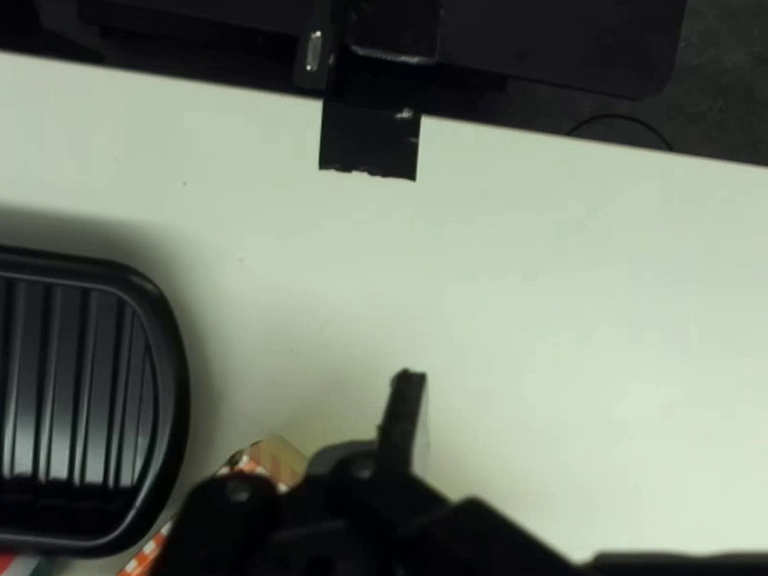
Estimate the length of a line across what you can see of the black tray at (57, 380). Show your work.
Actual size ≈ 15.0 cm
Opposite edges: (12, 552), (29, 250)
Size in pixels = √((29 - 12)² + (552 - 250)²) = 302 px
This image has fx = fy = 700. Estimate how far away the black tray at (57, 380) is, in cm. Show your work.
Depth = focal length · actual size / size in pixels = 700 · 15.0 / 302 = 34.8 cm
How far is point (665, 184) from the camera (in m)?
0.380
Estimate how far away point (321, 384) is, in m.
0.378
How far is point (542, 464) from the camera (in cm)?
40.0
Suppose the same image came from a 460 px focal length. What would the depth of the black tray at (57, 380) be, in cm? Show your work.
Depth = focal length · actual size / size in pixels = 460 · 15.0 / 302 = 22.8 cm
